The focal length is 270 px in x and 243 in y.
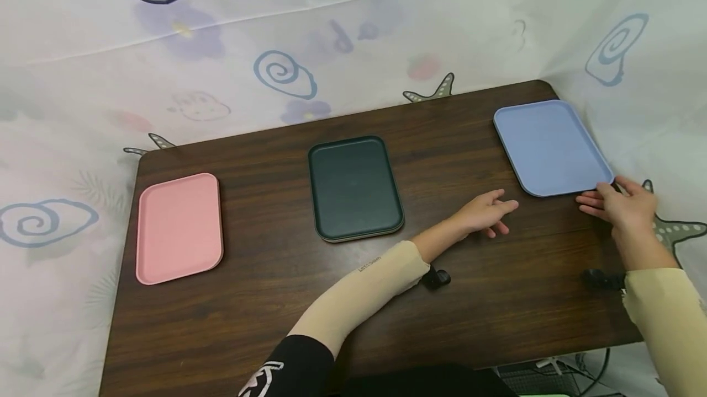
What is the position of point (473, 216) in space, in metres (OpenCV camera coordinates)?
(0.173, 0.030, 0.410)

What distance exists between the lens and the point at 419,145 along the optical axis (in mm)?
594

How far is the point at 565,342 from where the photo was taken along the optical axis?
0.434 metres

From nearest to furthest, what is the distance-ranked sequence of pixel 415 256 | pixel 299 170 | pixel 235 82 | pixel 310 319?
pixel 310 319 → pixel 415 256 → pixel 235 82 → pixel 299 170

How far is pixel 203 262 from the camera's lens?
0.506 metres

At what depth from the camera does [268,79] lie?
1.679ft

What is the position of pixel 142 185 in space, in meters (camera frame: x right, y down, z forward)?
(-0.511, -0.036, 0.619)

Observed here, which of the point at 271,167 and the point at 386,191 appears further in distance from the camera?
the point at 271,167

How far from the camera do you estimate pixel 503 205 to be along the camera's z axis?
42.9 centimetres

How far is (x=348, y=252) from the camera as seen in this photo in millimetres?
511

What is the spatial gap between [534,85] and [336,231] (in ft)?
2.023

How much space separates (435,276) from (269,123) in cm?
52.9

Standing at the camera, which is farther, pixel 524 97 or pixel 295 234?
pixel 524 97

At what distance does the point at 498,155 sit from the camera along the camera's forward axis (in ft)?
1.882

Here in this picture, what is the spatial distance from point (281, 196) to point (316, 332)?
0.335m

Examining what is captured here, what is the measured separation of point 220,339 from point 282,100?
1.726 ft

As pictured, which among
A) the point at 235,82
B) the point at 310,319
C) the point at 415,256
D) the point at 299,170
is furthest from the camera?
the point at 299,170

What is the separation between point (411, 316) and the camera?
46.0 cm

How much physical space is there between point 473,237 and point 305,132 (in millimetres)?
463

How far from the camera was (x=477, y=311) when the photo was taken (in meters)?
0.455

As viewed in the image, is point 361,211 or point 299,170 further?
point 299,170

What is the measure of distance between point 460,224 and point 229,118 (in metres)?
0.548

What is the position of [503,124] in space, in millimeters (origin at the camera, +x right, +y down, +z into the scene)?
(310, -182, 581)
